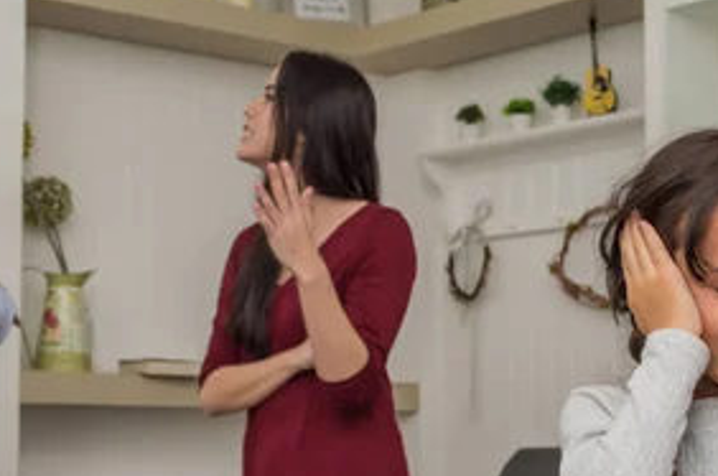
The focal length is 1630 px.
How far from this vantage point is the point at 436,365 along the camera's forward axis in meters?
4.17

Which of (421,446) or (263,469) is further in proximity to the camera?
(421,446)

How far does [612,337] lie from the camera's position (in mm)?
3727

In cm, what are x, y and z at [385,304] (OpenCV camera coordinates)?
(4, 9, 218)

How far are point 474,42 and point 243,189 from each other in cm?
70

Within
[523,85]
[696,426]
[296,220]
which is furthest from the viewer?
[523,85]

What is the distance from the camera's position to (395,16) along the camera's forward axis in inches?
170

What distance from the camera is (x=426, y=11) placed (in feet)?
13.0

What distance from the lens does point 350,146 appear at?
225 centimetres

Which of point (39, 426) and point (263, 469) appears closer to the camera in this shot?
point (263, 469)

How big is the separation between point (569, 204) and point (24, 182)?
128 centimetres

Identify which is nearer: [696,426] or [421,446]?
[696,426]

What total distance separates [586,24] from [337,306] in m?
1.94

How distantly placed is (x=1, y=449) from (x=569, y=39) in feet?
5.48

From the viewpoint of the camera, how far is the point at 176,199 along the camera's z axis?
405 centimetres

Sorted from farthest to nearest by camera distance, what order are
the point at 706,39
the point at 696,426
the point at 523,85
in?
1. the point at 523,85
2. the point at 706,39
3. the point at 696,426

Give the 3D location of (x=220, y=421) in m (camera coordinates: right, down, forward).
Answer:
(-0.35, 0.46, 4.10)

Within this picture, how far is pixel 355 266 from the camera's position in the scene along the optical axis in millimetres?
2195

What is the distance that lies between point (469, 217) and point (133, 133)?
2.89 ft

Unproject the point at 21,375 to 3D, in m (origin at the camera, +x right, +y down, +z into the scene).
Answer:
(-0.72, 0.29, 3.44)

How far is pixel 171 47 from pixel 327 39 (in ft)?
1.27

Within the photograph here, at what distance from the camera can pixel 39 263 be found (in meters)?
3.77

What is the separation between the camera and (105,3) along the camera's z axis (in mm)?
3690
